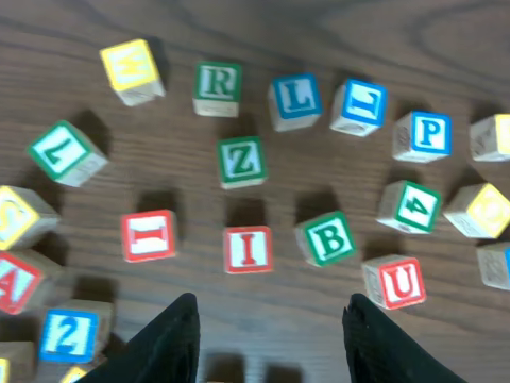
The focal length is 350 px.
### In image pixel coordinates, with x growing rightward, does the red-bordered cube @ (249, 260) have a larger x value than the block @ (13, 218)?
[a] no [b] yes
[b] yes

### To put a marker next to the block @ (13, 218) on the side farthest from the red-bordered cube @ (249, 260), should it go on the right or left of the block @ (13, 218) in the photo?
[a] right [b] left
[b] left

